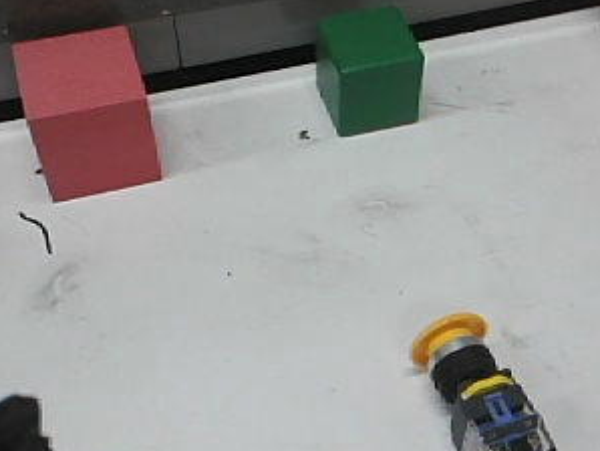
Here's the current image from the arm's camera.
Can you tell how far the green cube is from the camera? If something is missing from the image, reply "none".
around 52.6 centimetres

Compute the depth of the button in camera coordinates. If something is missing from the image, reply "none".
around 40.1 centimetres

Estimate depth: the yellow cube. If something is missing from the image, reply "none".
none

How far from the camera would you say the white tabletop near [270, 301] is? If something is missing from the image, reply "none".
around 48.2 centimetres

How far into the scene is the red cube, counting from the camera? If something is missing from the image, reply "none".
around 48.8 centimetres

